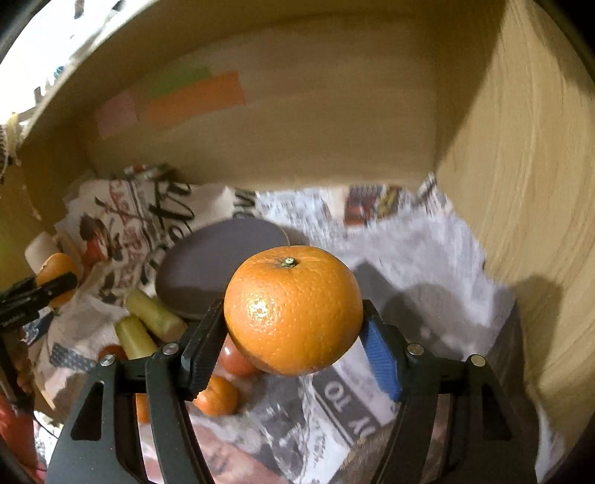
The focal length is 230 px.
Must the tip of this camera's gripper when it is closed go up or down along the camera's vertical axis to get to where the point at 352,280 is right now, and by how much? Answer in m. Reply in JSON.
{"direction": "up", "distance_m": 0.021}

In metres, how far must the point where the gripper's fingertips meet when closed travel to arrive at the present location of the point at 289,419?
0.098

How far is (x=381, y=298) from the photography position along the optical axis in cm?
23.0

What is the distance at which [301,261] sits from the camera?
99 millimetres

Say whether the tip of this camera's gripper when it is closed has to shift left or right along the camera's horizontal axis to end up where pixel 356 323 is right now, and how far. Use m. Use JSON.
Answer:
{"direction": "right", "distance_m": 0.026}

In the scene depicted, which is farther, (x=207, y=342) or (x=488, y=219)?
(x=488, y=219)

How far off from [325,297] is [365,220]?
30.1 centimetres

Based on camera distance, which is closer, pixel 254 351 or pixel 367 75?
pixel 254 351

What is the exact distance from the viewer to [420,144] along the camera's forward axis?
31.5 cm

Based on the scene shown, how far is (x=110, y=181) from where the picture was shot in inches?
12.23

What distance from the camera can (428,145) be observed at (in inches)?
12.24

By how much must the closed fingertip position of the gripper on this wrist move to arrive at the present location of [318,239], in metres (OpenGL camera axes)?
(0.038, 0.045, -0.213)

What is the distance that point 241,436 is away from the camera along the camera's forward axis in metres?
0.130

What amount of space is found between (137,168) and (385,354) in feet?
1.760

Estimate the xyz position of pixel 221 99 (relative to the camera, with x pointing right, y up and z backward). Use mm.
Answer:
(-120, 249, -320)

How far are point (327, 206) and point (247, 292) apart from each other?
329mm

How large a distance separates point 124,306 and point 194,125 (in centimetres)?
33.2

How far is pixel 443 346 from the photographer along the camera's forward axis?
0.166 meters

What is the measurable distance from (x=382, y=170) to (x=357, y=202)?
73 mm

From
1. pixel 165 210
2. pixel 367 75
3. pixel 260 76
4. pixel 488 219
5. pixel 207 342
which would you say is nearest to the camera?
pixel 207 342

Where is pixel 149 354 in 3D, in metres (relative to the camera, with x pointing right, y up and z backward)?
(-0.135, -0.103, -0.169)

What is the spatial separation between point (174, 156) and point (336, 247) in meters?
0.360

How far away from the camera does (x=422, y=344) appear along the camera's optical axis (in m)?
0.173

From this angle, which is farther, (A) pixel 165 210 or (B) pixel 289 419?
(A) pixel 165 210

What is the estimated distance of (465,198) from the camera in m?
0.238

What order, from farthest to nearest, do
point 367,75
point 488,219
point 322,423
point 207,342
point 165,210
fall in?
point 165,210, point 367,75, point 488,219, point 322,423, point 207,342

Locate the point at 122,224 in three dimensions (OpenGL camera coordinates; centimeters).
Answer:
(-32.9, 4.1, -35.4)
